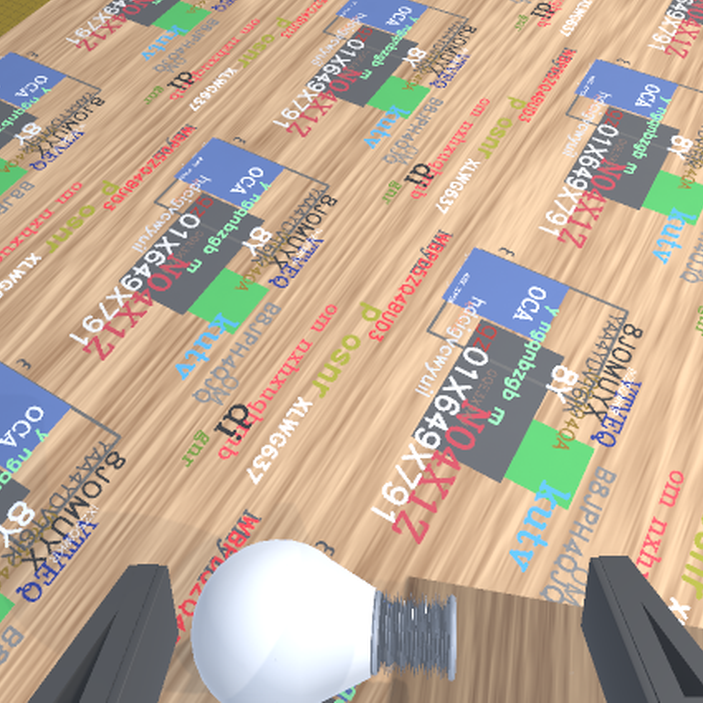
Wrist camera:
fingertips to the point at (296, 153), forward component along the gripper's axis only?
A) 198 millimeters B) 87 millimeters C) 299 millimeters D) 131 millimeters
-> C)
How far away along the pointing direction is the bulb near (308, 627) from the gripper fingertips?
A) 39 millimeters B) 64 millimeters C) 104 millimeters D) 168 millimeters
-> B)
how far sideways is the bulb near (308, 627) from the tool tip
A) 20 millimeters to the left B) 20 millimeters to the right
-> A)
